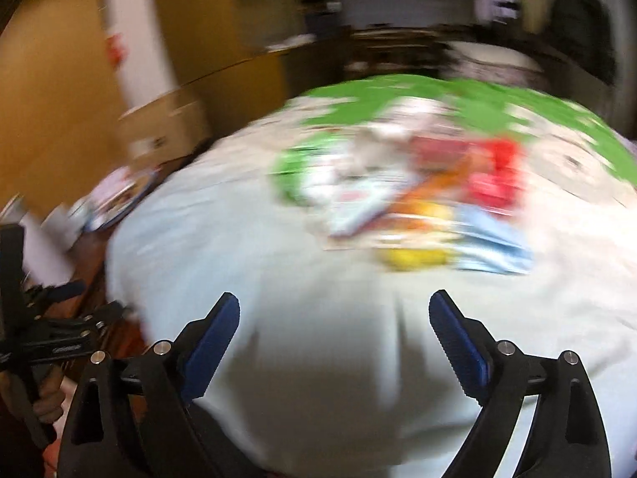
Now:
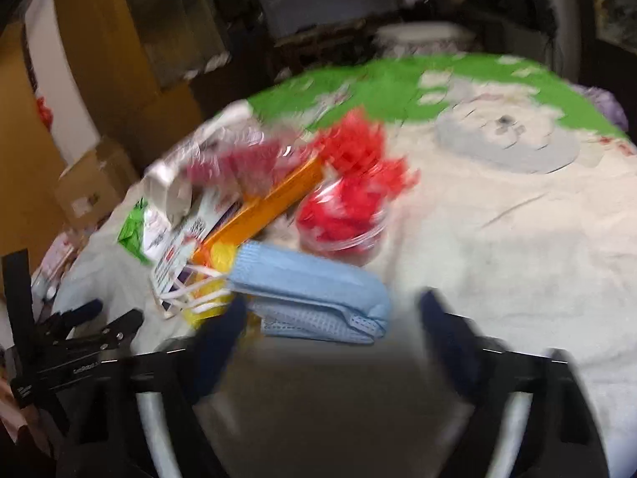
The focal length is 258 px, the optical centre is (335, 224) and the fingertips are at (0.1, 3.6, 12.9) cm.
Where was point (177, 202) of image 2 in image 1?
[388, 156]
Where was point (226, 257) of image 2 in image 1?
[439, 211]
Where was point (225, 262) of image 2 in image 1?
[440, 214]
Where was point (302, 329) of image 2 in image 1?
[486, 264]
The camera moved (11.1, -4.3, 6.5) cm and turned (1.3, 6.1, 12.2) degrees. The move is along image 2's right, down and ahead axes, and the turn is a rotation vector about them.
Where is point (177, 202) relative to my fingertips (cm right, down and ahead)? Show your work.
In image 1: (388, 156)
Lens distortion: too large to triangulate
Depth by eye ~ 14.3 cm
Right of the camera ~ -10.2 cm
Down from the camera ~ -1.4 cm
Offset = (right, down, depth) - fingertips = (-10.2, -1.4, 14.3) - (0.1, 3.6, 12.9) = (-10.3, -5.0, 1.4) cm
Between the fingers? no
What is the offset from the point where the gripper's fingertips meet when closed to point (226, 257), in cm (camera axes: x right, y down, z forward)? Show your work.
In image 1: (439, 211)
Lens distortion: too large to triangulate
Depth by eye ~ 13.7 cm
Right of the camera ~ -6.3 cm
Down from the camera ~ 1.9 cm
Offset = (right, down, depth) - fingertips = (-6.3, 1.9, 13.7) - (0.1, 3.6, 12.9) = (-6.4, -1.7, 0.8) cm
Between the fingers? no
